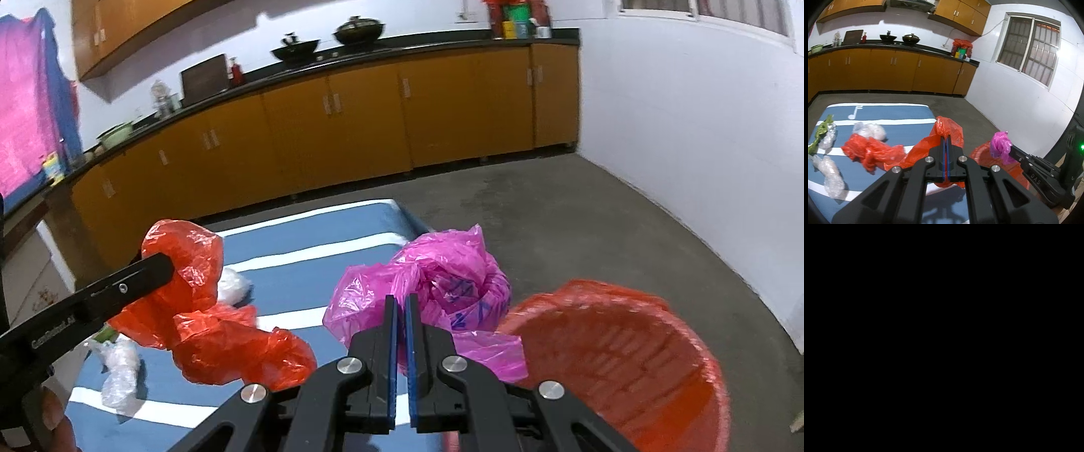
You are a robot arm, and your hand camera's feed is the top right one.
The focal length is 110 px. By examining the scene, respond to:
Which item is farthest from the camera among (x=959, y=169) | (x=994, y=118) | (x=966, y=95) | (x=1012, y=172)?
(x=966, y=95)

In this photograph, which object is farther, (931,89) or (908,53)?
(931,89)

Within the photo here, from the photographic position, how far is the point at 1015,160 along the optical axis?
0.508 feet

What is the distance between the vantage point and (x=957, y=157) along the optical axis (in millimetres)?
82

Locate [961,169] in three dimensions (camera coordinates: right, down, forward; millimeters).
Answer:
(12, 43, 72)

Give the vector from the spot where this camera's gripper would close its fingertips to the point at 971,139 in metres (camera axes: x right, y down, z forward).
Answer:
(0.310, 0.285, 1.072)

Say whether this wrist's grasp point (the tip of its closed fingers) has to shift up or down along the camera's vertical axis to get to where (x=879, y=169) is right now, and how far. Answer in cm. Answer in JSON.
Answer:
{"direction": "down", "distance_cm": 10.8}

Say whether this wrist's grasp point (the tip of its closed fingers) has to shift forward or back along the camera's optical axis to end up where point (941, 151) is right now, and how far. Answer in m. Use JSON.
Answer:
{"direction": "back", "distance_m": 0.040}

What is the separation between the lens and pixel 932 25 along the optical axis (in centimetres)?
157.7

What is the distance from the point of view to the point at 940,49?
1.959 m

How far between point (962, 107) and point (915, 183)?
186.3cm

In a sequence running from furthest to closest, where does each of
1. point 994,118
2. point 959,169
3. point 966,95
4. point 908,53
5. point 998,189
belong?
point 966,95
point 994,118
point 908,53
point 959,169
point 998,189

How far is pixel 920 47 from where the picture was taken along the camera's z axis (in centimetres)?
176.1

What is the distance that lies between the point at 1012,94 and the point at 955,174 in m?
1.666

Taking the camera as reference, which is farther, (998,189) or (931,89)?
(931,89)

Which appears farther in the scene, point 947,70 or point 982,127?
point 947,70

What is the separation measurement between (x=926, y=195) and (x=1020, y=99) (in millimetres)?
1589

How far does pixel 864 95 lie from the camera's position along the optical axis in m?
1.276

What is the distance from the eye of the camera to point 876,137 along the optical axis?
24.7cm

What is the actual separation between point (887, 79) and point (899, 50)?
47.2cm

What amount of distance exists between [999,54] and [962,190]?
82.57 inches

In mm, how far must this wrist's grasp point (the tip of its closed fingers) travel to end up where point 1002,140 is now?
122

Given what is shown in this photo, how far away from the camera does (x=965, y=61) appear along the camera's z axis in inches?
69.73

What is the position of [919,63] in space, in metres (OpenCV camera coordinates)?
(-0.394, -0.766, 1.472)

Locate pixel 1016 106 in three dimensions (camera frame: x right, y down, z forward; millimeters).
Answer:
(1047, -97, 1303)

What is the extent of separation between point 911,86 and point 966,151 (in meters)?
1.284

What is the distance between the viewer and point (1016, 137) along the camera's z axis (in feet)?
4.202
